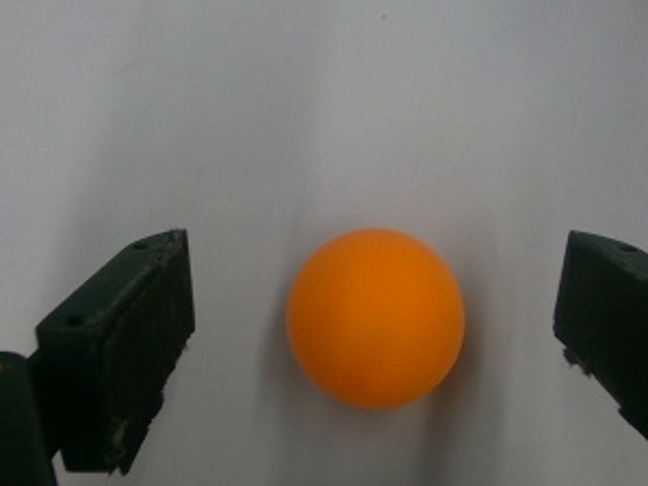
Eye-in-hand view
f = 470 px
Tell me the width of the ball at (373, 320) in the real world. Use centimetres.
3.9

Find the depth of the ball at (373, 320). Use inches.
3.7

